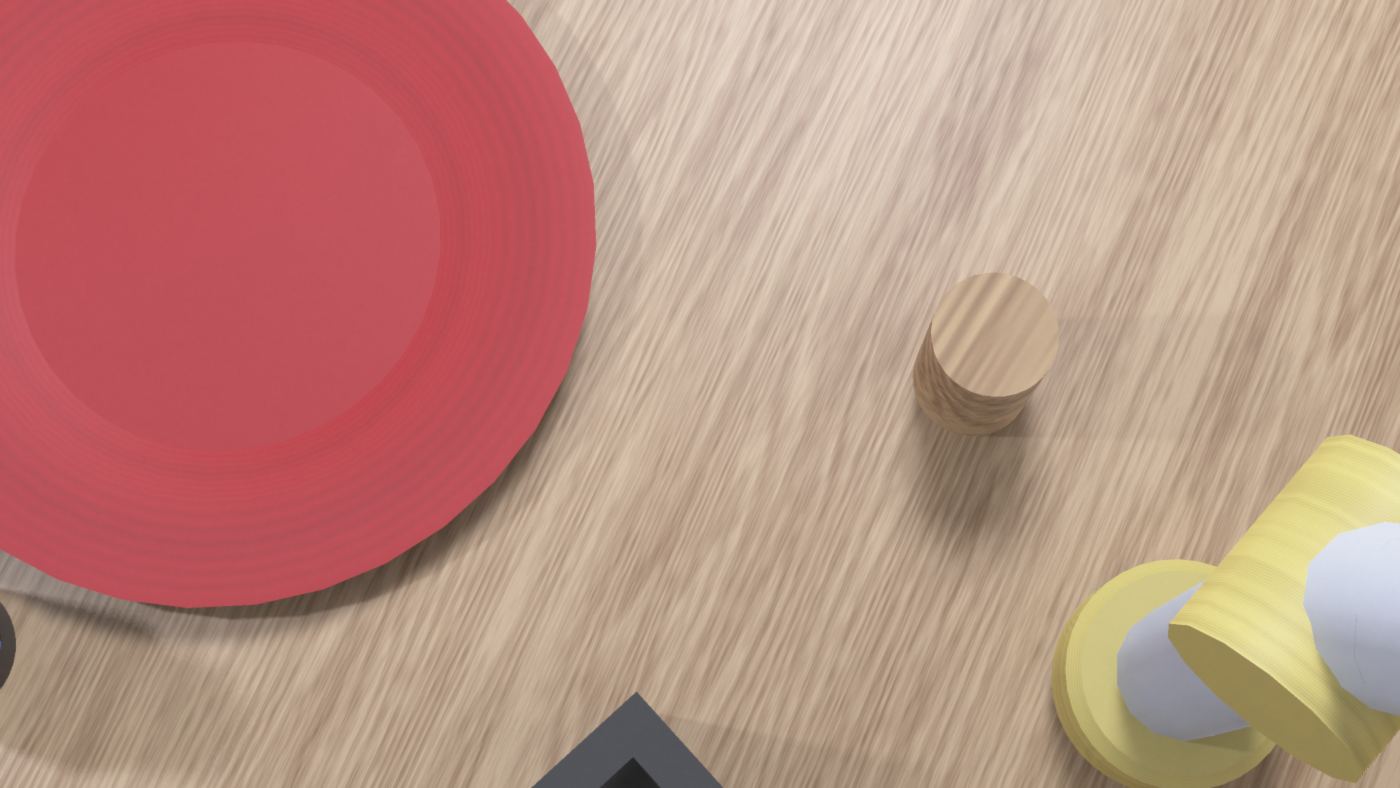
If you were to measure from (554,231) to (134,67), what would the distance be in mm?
152

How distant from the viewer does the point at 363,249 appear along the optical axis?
2.309ft

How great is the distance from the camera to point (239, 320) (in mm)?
699

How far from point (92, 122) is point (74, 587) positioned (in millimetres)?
152

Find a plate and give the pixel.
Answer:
(274, 282)

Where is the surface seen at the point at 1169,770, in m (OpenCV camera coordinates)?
(0.137, 0.110, 0.637)

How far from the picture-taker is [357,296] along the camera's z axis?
0.700 meters

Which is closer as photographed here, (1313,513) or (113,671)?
(1313,513)

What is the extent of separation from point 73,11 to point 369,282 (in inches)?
5.28

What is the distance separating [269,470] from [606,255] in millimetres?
128

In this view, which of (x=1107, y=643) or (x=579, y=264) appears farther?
(x=579, y=264)

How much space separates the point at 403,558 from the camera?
2.252ft

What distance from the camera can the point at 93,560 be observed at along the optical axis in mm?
673

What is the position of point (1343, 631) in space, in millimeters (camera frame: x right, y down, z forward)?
(131, 48, 444)

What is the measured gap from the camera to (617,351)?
0.700 metres

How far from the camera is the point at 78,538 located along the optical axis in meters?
0.675

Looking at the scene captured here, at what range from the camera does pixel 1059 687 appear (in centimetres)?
65.9
